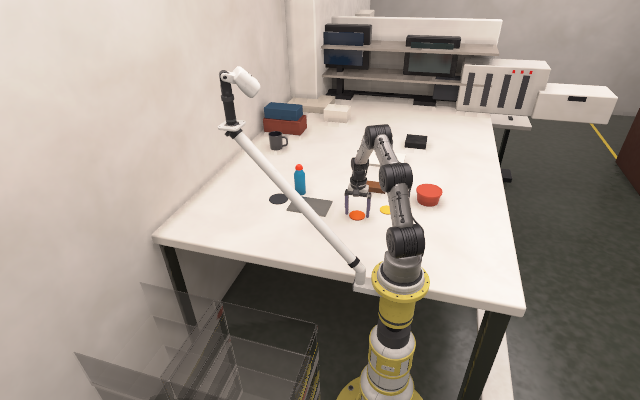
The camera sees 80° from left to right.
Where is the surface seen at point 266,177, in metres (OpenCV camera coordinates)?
(-0.274, -0.115, 1.954)

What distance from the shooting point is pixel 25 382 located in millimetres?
1132

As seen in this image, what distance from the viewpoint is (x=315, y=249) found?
1476 millimetres

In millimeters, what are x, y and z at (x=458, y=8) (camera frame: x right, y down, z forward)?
(1609, -2224, 4429)

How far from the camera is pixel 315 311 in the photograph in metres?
2.17

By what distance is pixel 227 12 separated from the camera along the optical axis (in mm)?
1884

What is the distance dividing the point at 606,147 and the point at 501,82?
2157 millimetres

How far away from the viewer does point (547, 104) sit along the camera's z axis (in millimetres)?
2453

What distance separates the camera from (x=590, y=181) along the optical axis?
3.29m

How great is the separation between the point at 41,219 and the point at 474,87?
8.165ft

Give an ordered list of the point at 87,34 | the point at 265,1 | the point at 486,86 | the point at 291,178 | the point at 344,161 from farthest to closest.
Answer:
the point at 486,86 → the point at 265,1 → the point at 344,161 → the point at 291,178 → the point at 87,34

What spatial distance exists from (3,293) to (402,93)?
2.71 meters

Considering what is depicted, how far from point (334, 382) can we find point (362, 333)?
316mm

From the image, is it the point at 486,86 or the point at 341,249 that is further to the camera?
the point at 486,86

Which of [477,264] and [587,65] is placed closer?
[477,264]

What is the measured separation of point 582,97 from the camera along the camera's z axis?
237.0 cm

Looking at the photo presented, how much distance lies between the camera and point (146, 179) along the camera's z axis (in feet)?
4.93

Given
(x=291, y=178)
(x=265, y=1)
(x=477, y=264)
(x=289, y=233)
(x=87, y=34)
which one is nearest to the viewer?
(x=87, y=34)

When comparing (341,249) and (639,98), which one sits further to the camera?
(639,98)

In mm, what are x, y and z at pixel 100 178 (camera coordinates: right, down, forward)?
(-742, -73, 1289)

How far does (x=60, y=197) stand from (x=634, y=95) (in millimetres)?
5583

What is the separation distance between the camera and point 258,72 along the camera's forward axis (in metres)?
2.30

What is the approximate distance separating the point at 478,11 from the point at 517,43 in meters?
0.59
